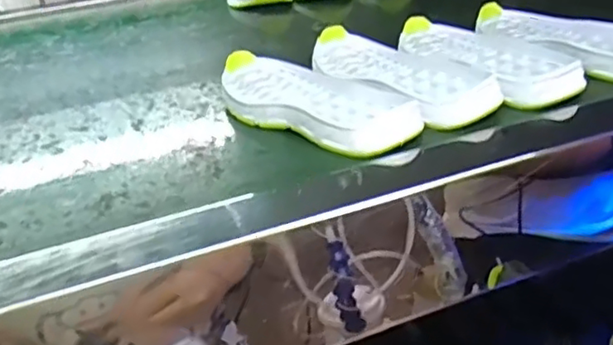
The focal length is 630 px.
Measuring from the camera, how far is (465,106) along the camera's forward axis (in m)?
0.420

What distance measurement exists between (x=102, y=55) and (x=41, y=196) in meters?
0.312

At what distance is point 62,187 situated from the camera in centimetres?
39.0

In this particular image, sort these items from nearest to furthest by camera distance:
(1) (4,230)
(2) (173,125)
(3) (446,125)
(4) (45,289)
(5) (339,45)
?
(4) (45,289) → (1) (4,230) → (3) (446,125) → (2) (173,125) → (5) (339,45)

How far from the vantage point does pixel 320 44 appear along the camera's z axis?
1.779ft

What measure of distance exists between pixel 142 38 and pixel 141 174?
1.180 ft

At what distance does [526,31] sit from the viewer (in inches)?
22.42

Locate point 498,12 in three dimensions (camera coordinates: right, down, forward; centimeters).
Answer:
(18.2, -15.1, 59.6)

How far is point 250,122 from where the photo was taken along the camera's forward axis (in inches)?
17.84

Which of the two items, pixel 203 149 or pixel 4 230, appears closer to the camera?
pixel 4 230

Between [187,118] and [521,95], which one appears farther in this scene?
[187,118]

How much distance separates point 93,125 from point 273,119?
14.6 centimetres

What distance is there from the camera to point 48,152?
0.446 m

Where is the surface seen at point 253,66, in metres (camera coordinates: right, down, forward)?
(-0.044, -0.087, 0.516)

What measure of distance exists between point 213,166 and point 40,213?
106 mm

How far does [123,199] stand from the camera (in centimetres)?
37.0

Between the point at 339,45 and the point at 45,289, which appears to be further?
the point at 339,45

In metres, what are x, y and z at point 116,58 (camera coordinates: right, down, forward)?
(-0.196, -0.117, 0.648)

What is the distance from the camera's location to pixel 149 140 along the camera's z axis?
446 mm

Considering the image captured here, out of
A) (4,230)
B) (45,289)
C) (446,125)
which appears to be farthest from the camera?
(446,125)

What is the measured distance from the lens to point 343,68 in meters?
0.526

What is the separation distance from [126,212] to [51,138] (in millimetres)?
148

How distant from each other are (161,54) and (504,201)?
0.498 meters
